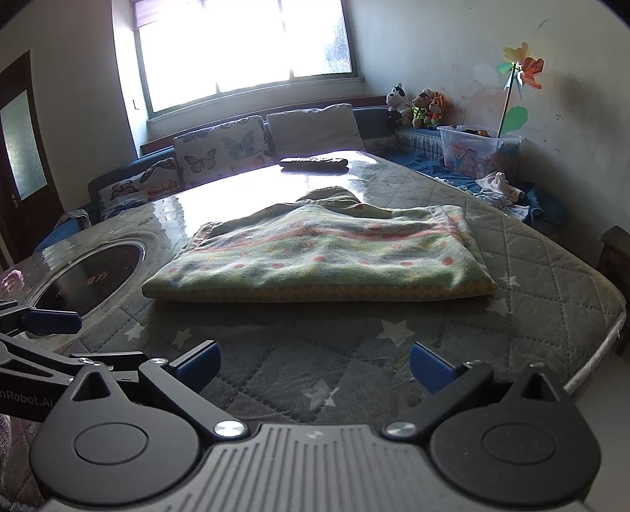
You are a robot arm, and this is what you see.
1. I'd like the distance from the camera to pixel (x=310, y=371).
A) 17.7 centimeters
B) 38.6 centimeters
A)
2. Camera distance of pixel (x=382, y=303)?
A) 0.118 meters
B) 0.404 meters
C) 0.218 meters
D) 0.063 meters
C)
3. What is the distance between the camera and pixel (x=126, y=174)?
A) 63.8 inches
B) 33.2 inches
A)
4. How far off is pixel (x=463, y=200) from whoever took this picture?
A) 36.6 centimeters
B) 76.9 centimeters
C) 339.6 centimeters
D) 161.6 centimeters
A)
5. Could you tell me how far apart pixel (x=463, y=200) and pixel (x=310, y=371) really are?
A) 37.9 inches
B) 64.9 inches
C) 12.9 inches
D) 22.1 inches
C)
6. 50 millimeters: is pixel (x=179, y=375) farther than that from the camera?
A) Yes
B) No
A)
